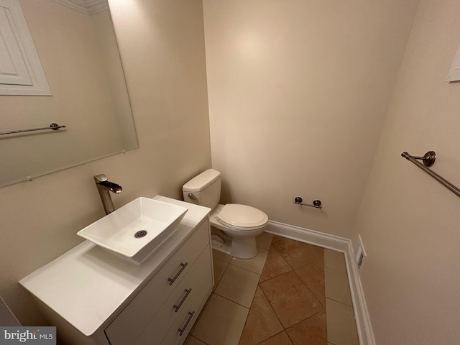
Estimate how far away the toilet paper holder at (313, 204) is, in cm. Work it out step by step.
Edges: (293, 200), (321, 204)
Actual span ≈ 26.8 cm
Span in pixels = √((321 − 293)² + (204 − 200)²) = 28 px
Focal length ≈ 180 px
Distance from the camera = focal length × actual span / span in pixels = 180 × 26.8 / 28 = 172.3 cm
